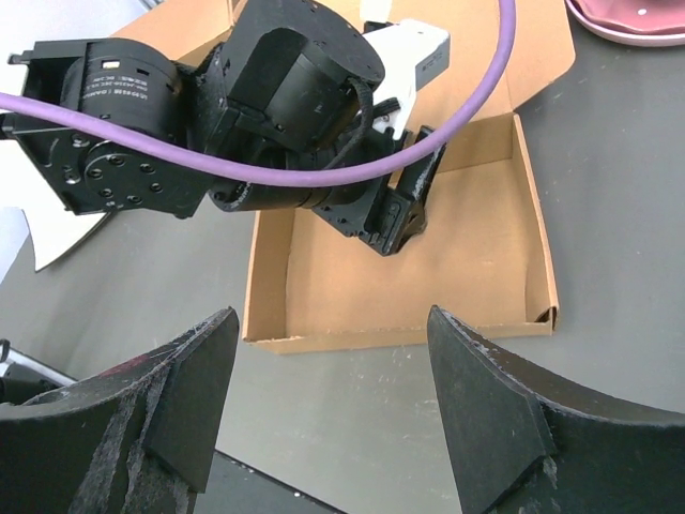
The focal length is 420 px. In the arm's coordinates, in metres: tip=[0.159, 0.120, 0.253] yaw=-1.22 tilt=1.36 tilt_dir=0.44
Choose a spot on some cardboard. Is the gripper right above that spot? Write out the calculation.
Cardboard: pixel (322, 293)
Spot straight below the gripper: (449, 406)
Error right in the image ≈ -0.116 m
Error up in the image ≈ 0.118 m
Image right, in the arm's axes = (cos(yaw), sin(yaw)) = (cos(-1.22), sin(-1.22)) = (0.344, -0.939)
Image up, in the arm's axes = (-sin(yaw), cos(yaw)) = (0.939, 0.344)
Move = error right · image right + error up · image up = -0.116 · (0.344, -0.939) + 0.118 · (0.939, 0.344) = (0.071, 0.150) m
Goal = tip + move = (0.159, 0.120) + (0.071, 0.150) = (0.230, 0.270) m
Length of the move = √(0.071² + 0.150²) = 0.166 m
Lined up (within 0.02 m)? 0.166 ≥ 0.02, so no
